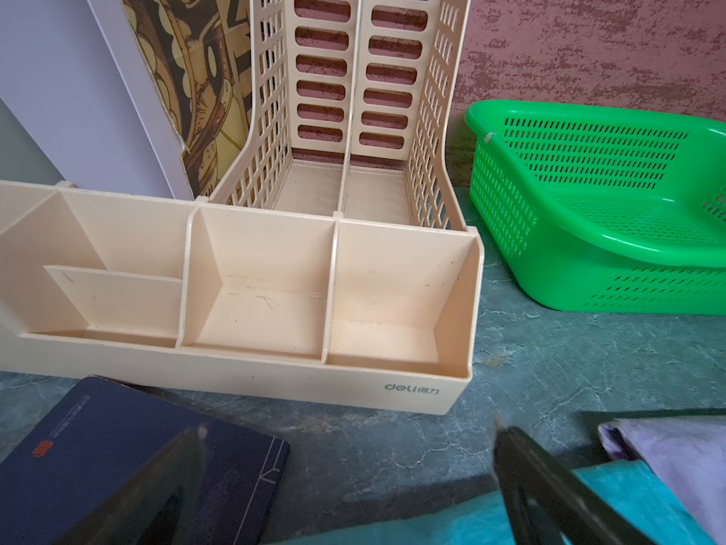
(1) Is the spot at pixel 555,212 farther from the camera than the spot at pixel 217,489?
Solution: yes
(2) How far off is the spot at pixel 641,39 from whoever took this picture? Measure in centimetres. Round it. Digits only.
Solution: 35
(3) Looking at this photo, what's the depth of the spot at pixel 180,458? Measure in centimetres. Round it. Digits only.
Solution: 8
